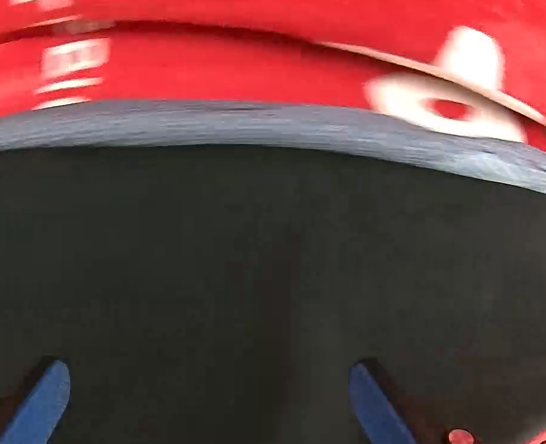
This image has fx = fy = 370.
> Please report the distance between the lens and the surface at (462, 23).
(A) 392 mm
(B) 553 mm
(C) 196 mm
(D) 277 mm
(C)
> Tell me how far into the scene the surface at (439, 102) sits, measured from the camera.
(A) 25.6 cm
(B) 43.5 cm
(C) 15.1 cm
(A)
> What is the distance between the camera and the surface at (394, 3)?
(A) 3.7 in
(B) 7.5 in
(B)
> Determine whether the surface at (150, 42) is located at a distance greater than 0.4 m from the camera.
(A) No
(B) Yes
(A)
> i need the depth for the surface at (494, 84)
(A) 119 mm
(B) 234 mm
(B)
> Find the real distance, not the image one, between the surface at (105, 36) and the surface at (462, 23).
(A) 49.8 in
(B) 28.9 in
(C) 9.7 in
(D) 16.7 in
(C)
